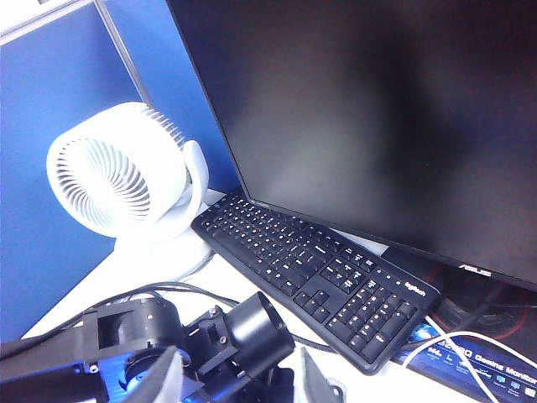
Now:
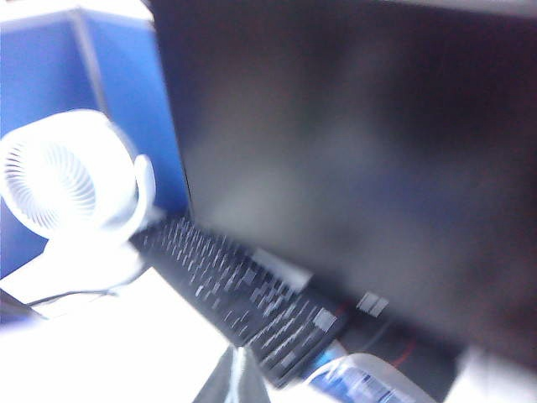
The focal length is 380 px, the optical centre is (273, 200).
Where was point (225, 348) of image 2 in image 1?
[304, 333]
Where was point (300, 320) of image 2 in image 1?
[383, 298]
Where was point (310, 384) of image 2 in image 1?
[407, 367]
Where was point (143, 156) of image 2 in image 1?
[190, 142]
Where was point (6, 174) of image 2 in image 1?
[60, 180]
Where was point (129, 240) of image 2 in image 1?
[191, 227]
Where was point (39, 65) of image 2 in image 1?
[70, 62]
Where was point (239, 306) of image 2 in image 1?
[312, 287]
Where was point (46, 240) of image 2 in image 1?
[114, 239]
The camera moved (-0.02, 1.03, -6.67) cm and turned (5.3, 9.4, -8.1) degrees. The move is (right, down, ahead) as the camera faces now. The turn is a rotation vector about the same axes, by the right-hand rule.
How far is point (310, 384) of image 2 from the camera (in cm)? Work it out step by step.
Match in image 1: (407, 367)
Lens distortion: small
With the camera's turn undone = (407, 367) rotated by (-5.3, -9.4, 8.1) degrees = (318, 417)
Disparity in y = 417 - 384 = 33 px
Pixels from centre = 417 - 200 = 217 px
Depth = (focal length * move down - pixels from centre * move ahead) / disparity = (380 * 1.03 - 217 * (-6.67)) / 33 = (391.4 - (-1447.39)) / 33 = 1838.79 / 33 = 55.7 cm
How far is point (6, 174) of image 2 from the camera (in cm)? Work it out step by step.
Match in image 1: (60, 180)
Lens distortion: small
With the camera's turn undone = (60, 180) rotated by (-5.3, -9.4, 8.1) degrees = (-26, 177)
Disparity in x = -26 - 6 = -32 px
Pixels from centre = -26 - 273 = -299 px
Depth = (focal length * move right - pixels from centre * move ahead) / disparity = (380 * (-0.02) - (-299) * (-6.67)) / (-32) = (-7.6 - 1994.33) / (-32) = -2001.93 / (-32) = 62.6 cm
